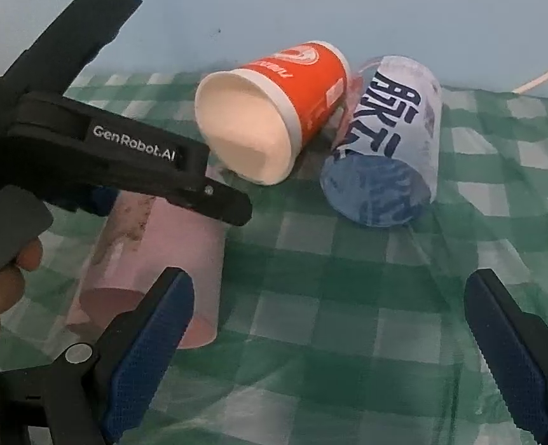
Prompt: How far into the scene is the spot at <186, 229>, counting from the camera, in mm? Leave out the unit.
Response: 202

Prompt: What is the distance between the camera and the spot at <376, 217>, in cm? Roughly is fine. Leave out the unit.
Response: 25

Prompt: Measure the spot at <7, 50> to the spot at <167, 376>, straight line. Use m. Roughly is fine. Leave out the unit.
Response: 0.60

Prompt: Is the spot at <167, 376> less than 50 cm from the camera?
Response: yep

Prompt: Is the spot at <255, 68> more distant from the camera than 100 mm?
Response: yep

